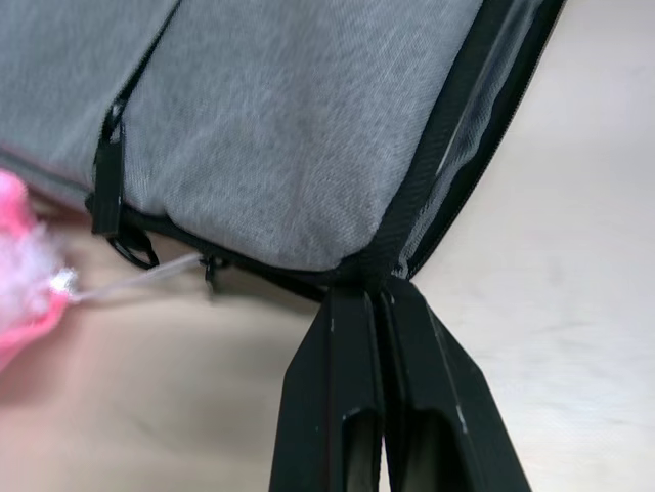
So which is further, point (49, 314) or point (430, 55)?

point (49, 314)

How far from point (361, 240) is point (430, 55)?

~50 millimeters

From the camera, how far is point (193, 196)?

~113 millimeters

Estimate the distance that separates point (193, 196) and point (357, 308).

~62 millimeters

Determine whether point (187, 62) is positioned at a distance of less than 200 millimeters from the camera. Reply YES or NO.

YES

Estimate the camera's range to point (97, 208).

~122 millimeters

How much distance separates the camera from point (361, 240)?

~88 millimeters

